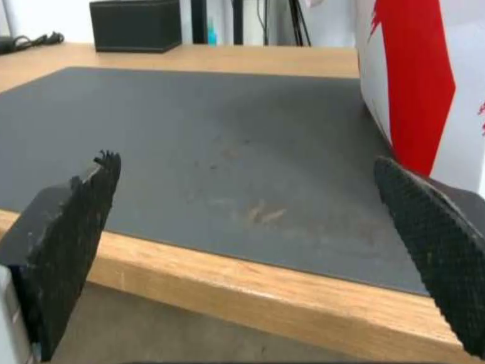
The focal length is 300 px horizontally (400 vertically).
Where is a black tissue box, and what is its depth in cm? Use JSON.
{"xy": [138, 24], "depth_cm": 76.5}
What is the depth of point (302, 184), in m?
0.292
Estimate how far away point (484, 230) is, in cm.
7.9
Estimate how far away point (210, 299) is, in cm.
22.4
